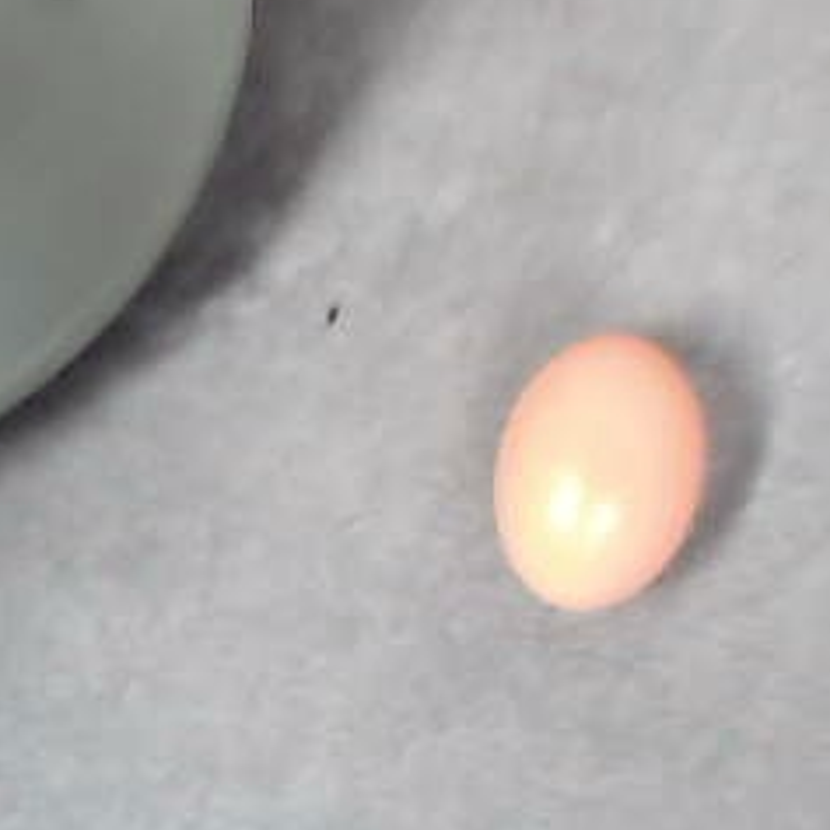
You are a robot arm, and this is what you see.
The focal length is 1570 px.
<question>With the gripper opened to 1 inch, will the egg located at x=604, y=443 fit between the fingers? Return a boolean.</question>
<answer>false</answer>
